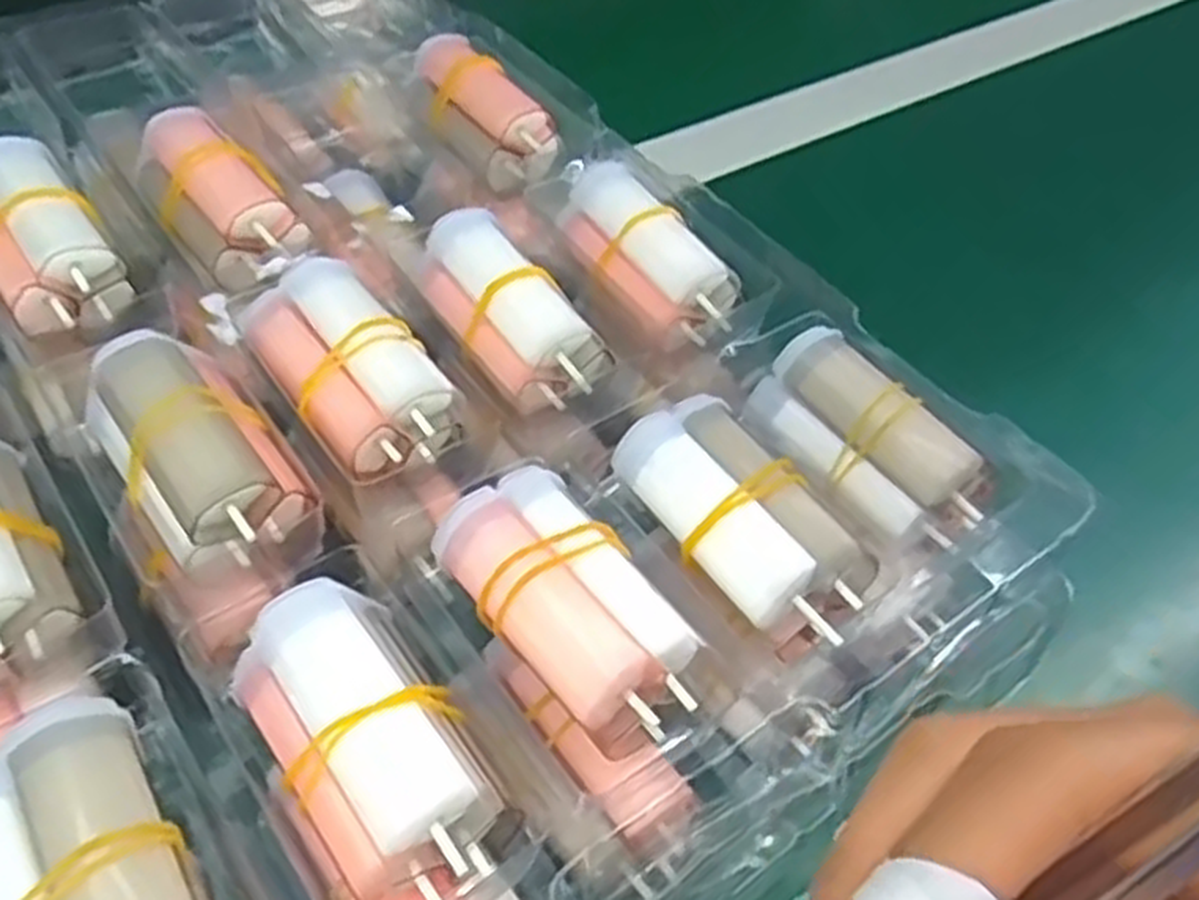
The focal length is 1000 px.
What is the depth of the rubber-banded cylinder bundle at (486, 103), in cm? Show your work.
Endpoints: (419, 46), (546, 174)
Actual size ≈ 6.6 cm
Size in pixels = √((546 - 419)² + (174 - 46)²) = 180 px
Distance from the camera = focal length · actual size / size in pixels = 1000 · 6.6 / 180 = 36.7 cm
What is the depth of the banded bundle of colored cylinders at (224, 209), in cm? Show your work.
Endpoints: (143, 127), (261, 276)
Actual size ≈ 6.2 cm
Size in pixels = √((261 - 143)² + (276 - 127)²) = 190 px
Distance from the camera = focal length · actual size / size in pixels = 1000 · 6.2 / 190 = 32.6 cm
